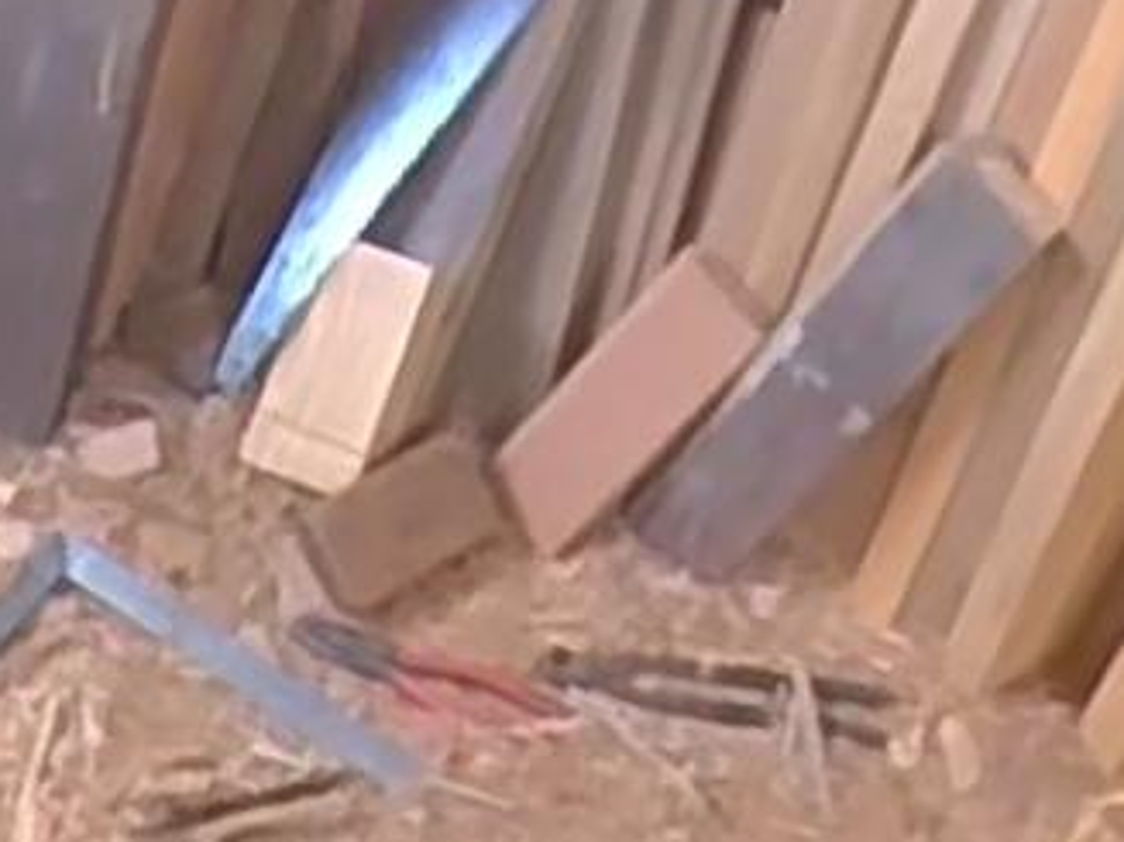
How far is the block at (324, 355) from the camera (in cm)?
161.6
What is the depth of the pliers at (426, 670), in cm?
155.1
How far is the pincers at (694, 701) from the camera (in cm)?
152.4
